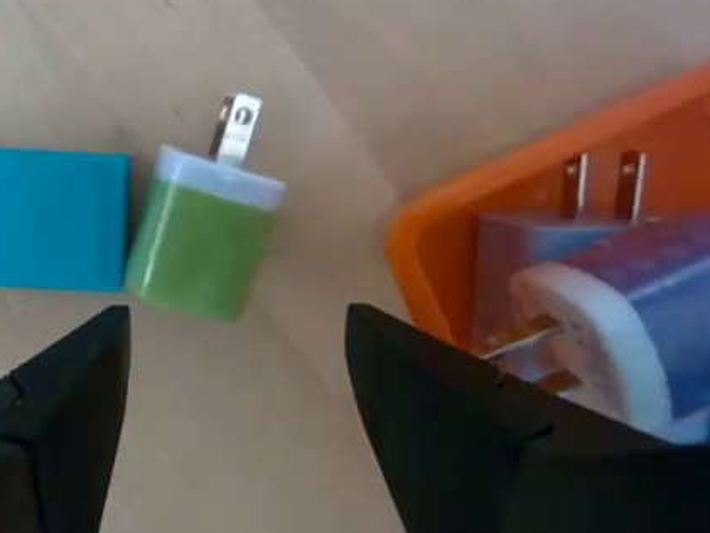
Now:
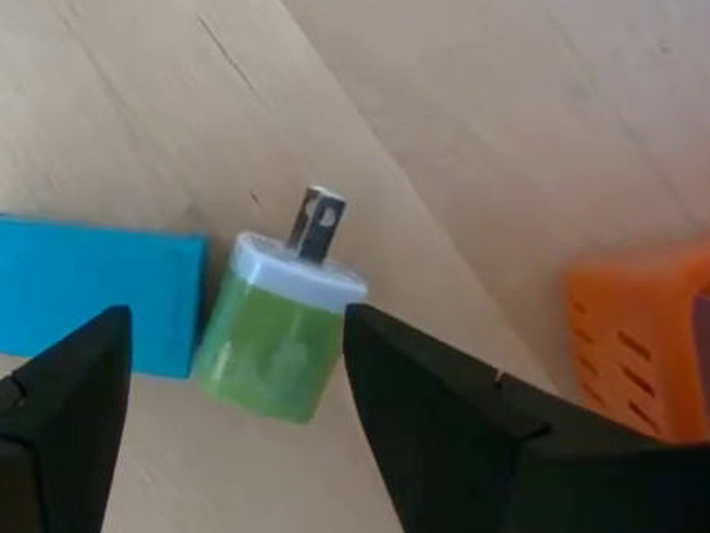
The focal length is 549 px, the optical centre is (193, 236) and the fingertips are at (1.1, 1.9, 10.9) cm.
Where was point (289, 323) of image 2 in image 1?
[215, 222]
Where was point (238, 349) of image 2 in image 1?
[167, 254]
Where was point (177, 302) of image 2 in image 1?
[106, 218]
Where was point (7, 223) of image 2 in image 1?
out of view
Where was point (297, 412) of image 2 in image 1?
[228, 308]
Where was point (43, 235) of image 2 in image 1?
out of view
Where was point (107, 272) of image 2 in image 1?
[32, 194]
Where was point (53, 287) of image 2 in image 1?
out of view
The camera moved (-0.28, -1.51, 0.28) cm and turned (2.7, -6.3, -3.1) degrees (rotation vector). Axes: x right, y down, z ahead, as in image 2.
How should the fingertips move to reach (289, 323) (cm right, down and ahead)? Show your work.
Same point in image 1: (215, 222)
Lens distortion: small
With the camera's turn undone = (215, 222) rotated by (-2.7, 6.3, 3.1) degrees = (276, 251)
Disparity in y = 251 - 323 = -72 px
Pixels from centre = 251 - 236 = 15 px
Depth = (focal length · move down - pixels from centre · move ahead) / disparity = (549 · (-1.51) - 15 · 0.28) / (-72) = (-828.99 - 4.2) / (-72) = -833.19 / (-72) = 11.6 cm
Right of the camera = (x - centre x) · depth / focal length = (289 - 193) · 11.6 / 549 = 2.0 cm
Down from the camera = (y - centre y) · depth / focal length = (323 - 236) · 11.6 / 549 = 1.8 cm
From the fingertips = (right, down, depth) - fingertips = (2.0, 1.8, 11.6) - (1.1, 1.9, 10.9) = (0.9, -0.1, 0.7) cm
Between the fingers? maybe
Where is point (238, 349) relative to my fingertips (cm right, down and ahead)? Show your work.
Same point in image 1: (167, 254)
Lens distortion: small
With the camera's turn undone = (167, 254) rotated by (-2.7, 6.3, 3.1) degrees = (226, 280)
Disparity in y = 280 - 349 = -69 px
Pixels from centre = 280 - 236 = 44 px
Depth = (focal length · move down - pixels from centre · move ahead) / disparity = (549 · (-1.51) - 44 · 0.28) / (-69) = (-828.99 - 12.32) / (-69) = -841.31 / (-69) = 12.2 cm
Right of the camera = (x - centre x) · depth / focal length = (238 - 193) · 12.2 / 549 = 1.0 cm
Down from the camera = (y - centre y) · depth / focal length = (349 - 236) · 12.2 / 549 = 2.5 cm
From the fingertips = (right, down, depth) - fingertips = (1.0, 2.5, 12.2) - (1.1, 1.9, 10.9) = (-0.1, 0.6, 1.3) cm
Between the fingers? maybe
